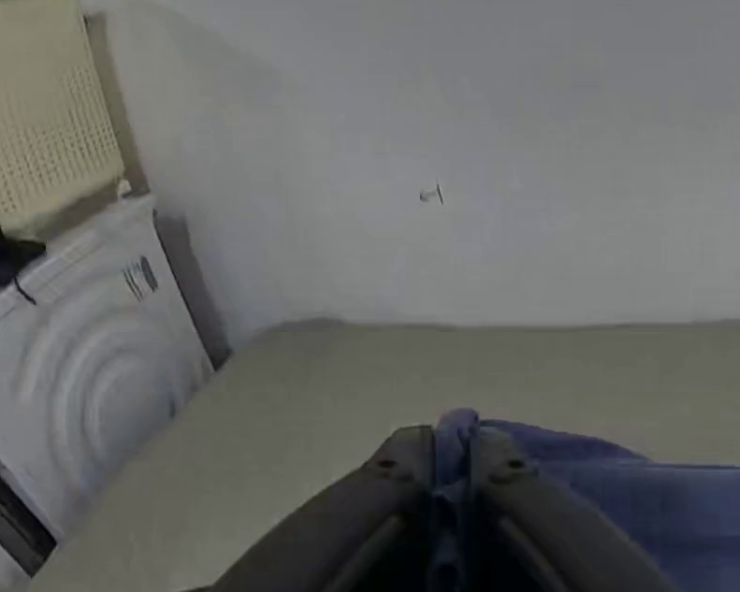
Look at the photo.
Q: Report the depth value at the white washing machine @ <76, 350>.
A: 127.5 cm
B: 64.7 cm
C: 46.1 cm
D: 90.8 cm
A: D
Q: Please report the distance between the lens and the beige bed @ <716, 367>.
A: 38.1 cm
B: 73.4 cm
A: B
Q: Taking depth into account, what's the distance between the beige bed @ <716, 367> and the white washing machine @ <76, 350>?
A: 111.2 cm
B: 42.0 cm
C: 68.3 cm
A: A
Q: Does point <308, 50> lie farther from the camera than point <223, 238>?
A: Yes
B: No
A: B
